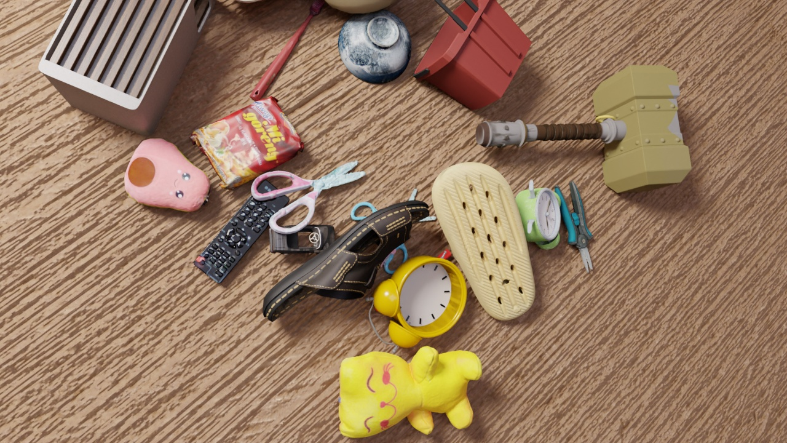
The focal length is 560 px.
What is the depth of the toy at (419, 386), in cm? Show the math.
Edges: (339, 383), (481, 375)
Physical size across the view ≈ 19.5 cm
Size in the image = √((481 − 339)² + (383 − 375)²) = 142 px
Depth = focal length × physical size ÷ size in the image = 560 × 19.5 ÷ 142 = 76.9 cm
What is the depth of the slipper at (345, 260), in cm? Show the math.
Edges: (271, 320), (426, 204)
Physical size across the view ≈ 26.2 cm
Size in the image = √((426 − 271)² + (320 − 204)²) = 194 px
Depth = focal length × physical size ÷ size in the image = 560 × 26.2 ÷ 194 = 75.6 cm
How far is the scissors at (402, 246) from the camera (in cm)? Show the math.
Edges: (352, 207), (394, 272)
Physical size across the view ≈ 11.4 cm
Size in the image = √((394 − 352)² + (272 − 207)²) = 77 px
Depth = focal length × physical size ÷ size in the image = 560 × 11.4 ÷ 77 = 82.9 cm
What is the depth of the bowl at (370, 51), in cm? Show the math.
Edges: (380, 10), (380, 83)
Physical size across the view ≈ 11.0 cm
Size in the image = 83 − 10 = 73 px
Depth = focal length × physical size ÷ size in the image = 560 × 11.0 ÷ 73 = 84.4 cm
